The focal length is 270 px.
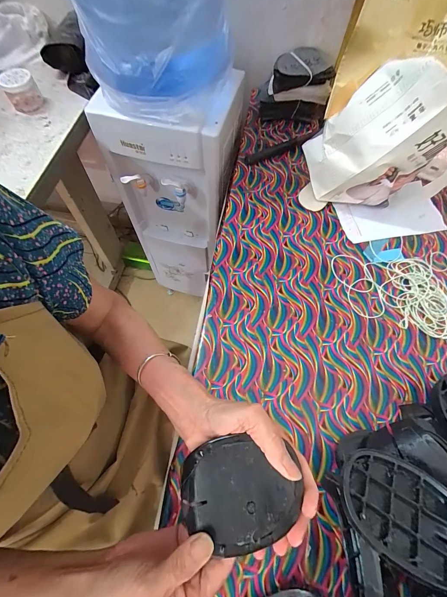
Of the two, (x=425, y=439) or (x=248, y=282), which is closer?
(x=425, y=439)

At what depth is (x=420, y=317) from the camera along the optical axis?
0.46 m

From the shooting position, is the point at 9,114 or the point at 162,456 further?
the point at 9,114

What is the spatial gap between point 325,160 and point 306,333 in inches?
12.70

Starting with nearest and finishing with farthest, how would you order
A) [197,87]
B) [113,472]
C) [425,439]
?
1. [425,439]
2. [113,472]
3. [197,87]

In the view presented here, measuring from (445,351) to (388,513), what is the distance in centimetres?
29.2

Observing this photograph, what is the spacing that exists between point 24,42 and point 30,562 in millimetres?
1065

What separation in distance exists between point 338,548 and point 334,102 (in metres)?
0.82

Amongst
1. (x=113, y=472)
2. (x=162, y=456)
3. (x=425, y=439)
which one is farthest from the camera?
(x=162, y=456)

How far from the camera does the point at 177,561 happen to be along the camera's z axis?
22.3 cm

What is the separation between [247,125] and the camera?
67.1cm

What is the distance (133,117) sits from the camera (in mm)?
523

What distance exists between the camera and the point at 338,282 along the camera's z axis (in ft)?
1.60

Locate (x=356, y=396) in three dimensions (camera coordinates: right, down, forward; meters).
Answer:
(0.198, 0.147, 0.405)

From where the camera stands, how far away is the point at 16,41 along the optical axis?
0.69m

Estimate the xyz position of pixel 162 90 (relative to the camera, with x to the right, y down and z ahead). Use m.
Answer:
(-0.107, -0.362, 0.471)

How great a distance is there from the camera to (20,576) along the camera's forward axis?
263 mm

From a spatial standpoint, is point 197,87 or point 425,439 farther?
point 197,87

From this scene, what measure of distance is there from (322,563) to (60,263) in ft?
1.50

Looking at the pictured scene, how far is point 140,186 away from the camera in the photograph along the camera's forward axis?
0.67 m

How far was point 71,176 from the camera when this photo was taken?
30.20 inches

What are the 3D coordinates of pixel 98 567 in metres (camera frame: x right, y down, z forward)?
(-0.122, 0.261, 0.256)

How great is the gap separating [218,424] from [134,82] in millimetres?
551
